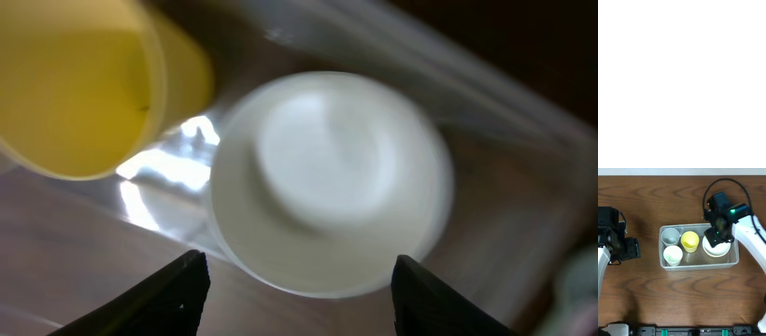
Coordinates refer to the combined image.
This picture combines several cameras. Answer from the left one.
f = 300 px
Input: The bowl located at x=327, y=182 — how far ahead of the fingertips along the approach axis (millimeters)? Return JSON.
Output: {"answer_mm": 120}
Input: You're trying to reach the bowl located at x=327, y=182. Move left or right? Return JSON.
Output: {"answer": "right"}
